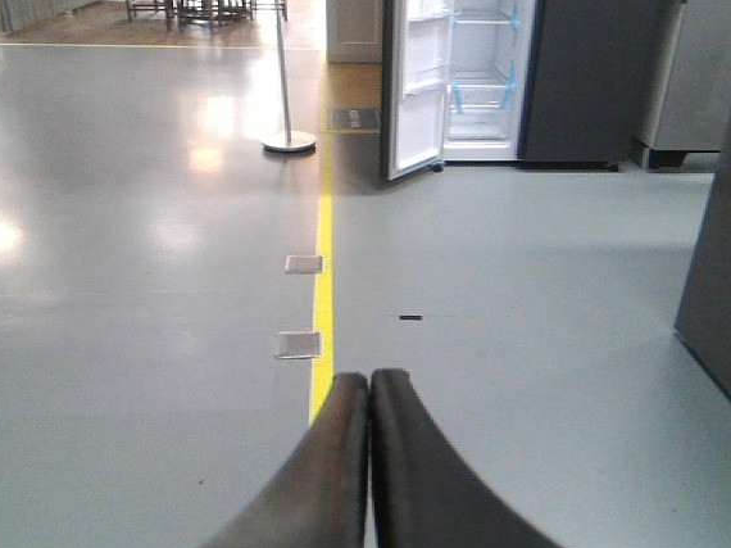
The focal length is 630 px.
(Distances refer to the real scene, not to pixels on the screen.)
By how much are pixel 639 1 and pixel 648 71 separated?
394mm

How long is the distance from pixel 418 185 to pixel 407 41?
0.602 m

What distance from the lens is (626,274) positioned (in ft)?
6.611

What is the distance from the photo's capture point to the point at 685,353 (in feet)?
5.443

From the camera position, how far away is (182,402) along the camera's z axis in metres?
1.468

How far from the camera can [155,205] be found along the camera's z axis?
2.456 m

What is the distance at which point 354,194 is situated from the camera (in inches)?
101.16

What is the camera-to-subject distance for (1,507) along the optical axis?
1218 millimetres

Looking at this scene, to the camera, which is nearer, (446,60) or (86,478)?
(86,478)

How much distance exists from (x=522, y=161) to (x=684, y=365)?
56.59 inches

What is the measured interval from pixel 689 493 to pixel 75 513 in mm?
1167

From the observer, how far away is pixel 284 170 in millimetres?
2818

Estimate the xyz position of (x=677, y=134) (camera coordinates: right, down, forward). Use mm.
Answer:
(1385, -622, 2798)

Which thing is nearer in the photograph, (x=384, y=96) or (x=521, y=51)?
(x=384, y=96)

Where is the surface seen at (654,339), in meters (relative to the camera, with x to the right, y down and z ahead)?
(0.770, 0.173, 1.710)

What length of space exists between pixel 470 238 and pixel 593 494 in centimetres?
111.4

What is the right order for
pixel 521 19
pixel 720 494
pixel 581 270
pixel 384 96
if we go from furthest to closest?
pixel 521 19
pixel 384 96
pixel 581 270
pixel 720 494

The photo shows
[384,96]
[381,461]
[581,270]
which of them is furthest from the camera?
[384,96]

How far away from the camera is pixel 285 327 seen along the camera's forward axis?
1.729 meters

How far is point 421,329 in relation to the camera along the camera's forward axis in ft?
5.669

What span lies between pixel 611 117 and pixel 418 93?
89.8 cm

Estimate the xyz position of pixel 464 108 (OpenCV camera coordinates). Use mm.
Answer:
(447, -746, 2818)

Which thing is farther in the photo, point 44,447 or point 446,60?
point 446,60
